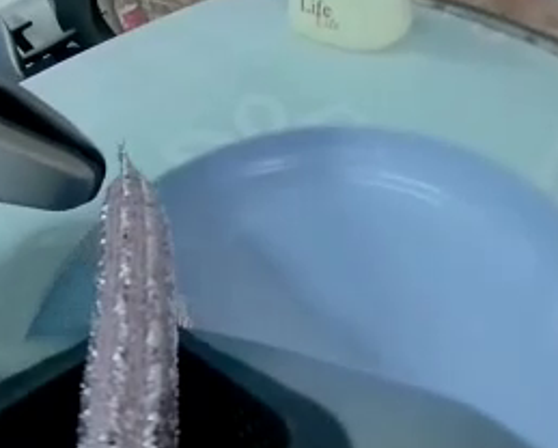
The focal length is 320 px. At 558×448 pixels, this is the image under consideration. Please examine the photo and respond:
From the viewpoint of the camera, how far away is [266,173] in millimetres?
178

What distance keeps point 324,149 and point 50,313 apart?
6.26 inches

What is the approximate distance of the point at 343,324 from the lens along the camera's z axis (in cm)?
15.0

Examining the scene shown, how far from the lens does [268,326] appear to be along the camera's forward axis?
0.488 ft

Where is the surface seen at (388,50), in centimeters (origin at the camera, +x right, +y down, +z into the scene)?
(11.3, -15.6, 29.9)

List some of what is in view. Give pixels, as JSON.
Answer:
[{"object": "scrubber", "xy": [132, 339]}]

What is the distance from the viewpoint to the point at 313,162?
182 millimetres

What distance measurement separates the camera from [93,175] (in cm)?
11.7

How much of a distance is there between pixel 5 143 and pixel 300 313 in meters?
0.141

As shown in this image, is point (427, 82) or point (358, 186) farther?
point (427, 82)

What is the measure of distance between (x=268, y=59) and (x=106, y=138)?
0.566 feet

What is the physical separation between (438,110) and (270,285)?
0.182 meters

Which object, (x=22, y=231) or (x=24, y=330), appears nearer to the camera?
(x=24, y=330)

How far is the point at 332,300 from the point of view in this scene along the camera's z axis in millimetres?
156

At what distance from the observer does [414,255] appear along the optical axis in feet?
0.540

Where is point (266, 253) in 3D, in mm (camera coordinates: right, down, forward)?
(-6, 14, 169)

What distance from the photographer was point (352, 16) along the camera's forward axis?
273mm

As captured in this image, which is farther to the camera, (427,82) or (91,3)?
(91,3)
